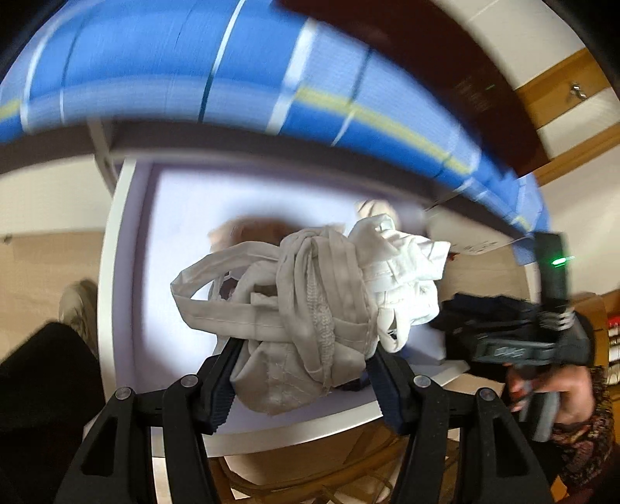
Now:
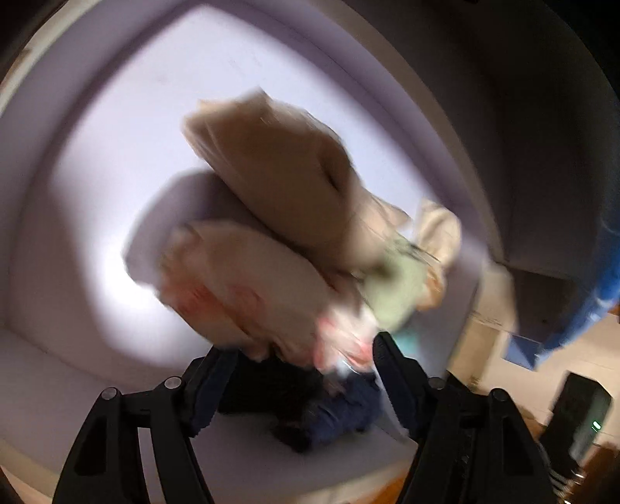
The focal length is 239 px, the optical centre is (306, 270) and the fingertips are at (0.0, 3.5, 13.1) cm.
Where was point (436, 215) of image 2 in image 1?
[368, 207]
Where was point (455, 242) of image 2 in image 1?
[390, 214]
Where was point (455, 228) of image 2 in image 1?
[384, 207]
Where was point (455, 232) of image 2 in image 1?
[385, 209]
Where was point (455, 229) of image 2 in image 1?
[385, 207]
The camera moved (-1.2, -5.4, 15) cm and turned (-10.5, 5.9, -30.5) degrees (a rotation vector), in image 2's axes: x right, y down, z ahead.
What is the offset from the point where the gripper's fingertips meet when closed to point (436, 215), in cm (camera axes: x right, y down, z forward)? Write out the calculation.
Same point in image 1: (368, 207)
Lens distortion: too large to triangulate
Estimated depth ≈ 24.4 cm
Right of the camera ≈ 15.1 cm
Down from the camera ≈ -6.4 cm
From the fingertips = (right, down, depth) − fingertips = (15.1, -6.4, 24.4) − (0.0, 3.5, 13.1) = (15.1, -9.9, 11.3) cm
Is that point where the fingertips would close? no
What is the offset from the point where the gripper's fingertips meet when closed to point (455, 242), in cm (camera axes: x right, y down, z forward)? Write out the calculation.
Same point in image 1: (390, 214)
Lens distortion: too large to triangulate
Estimated depth ≈ 24.7 cm
Right of the camera ≈ 18.0 cm
Down from the camera ≈ -3.4 cm
From the fingertips = (right, down, depth) − fingertips = (18.0, -3.4, 24.7) − (0.0, 3.5, 13.1) = (18.0, -6.9, 11.6) cm
Is that point where the fingertips would close? no
